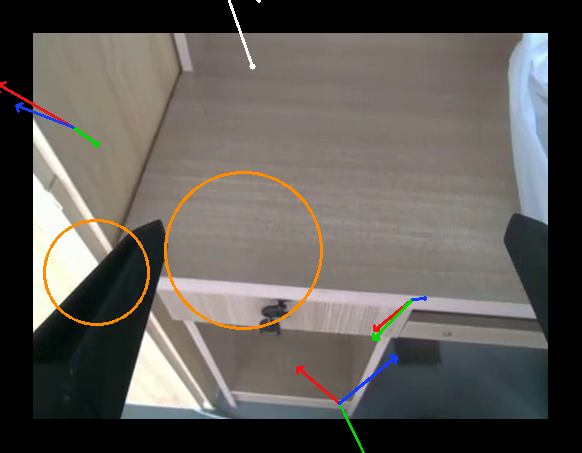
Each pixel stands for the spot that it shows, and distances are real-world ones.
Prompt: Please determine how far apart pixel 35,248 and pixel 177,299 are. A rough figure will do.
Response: About 15 cm.

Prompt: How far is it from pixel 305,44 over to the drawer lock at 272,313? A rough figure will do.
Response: About 41 cm.

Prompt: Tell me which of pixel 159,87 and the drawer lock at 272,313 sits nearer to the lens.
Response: The drawer lock at 272,313.

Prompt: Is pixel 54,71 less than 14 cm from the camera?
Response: Nope.

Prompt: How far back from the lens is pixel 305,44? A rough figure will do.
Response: About 67 cm.

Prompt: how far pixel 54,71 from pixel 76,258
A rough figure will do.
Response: About 18 cm.

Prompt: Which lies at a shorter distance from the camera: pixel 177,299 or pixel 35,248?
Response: Pixel 35,248.

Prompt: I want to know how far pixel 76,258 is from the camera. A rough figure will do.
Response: About 44 cm.

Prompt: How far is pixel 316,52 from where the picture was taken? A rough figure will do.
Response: About 66 cm.

